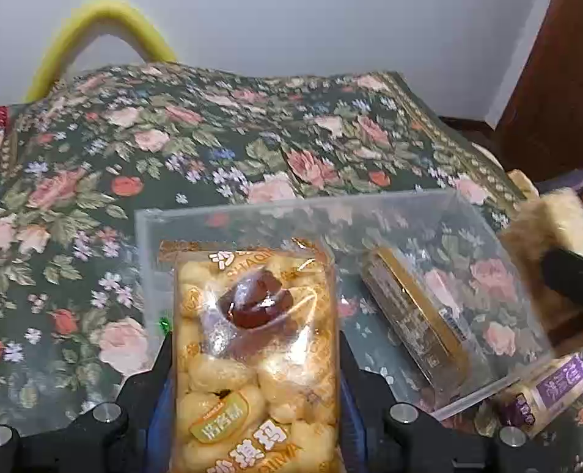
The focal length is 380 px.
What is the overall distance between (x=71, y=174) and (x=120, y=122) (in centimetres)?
9.3

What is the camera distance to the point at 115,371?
0.702 ft

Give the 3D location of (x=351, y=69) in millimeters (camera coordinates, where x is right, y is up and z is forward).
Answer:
(274, 735, 1536)

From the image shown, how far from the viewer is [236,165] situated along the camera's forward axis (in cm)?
35.0

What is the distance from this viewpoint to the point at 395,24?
142.6 centimetres

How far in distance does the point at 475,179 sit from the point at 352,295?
0.281 m

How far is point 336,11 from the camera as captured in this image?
1294mm

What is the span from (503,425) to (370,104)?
478 mm

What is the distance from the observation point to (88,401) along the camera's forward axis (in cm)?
19.4

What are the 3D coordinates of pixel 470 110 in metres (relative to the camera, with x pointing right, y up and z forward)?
(1.099, 0.761, 2.010)

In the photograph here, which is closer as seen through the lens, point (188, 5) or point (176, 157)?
point (176, 157)

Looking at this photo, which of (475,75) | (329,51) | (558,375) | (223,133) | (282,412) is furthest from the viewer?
(475,75)

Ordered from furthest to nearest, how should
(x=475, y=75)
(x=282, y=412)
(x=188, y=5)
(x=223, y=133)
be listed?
(x=475, y=75) → (x=188, y=5) → (x=223, y=133) → (x=282, y=412)

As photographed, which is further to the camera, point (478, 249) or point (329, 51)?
point (329, 51)

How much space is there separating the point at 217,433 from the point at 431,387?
0.207 m

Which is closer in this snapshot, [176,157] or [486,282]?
[486,282]

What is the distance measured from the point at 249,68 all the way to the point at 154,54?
14.82 inches

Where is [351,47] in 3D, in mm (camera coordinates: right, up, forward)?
(267, 806, 1450)

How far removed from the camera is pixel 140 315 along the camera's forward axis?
247mm

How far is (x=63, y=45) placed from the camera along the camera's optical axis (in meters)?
0.974

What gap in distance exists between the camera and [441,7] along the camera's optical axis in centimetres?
141.0

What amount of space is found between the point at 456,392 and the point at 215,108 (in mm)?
435

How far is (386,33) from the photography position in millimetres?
1445
